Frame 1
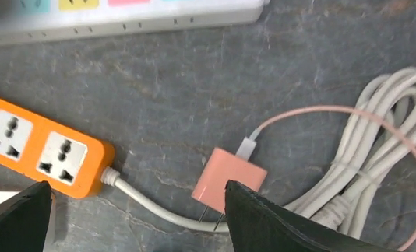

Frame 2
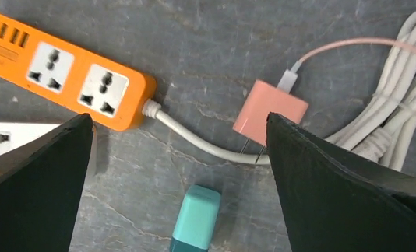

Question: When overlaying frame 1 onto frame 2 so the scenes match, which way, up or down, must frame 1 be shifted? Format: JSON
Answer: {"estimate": "up"}

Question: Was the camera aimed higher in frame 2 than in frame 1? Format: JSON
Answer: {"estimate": "no"}

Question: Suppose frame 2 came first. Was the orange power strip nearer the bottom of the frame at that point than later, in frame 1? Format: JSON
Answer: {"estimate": "no"}

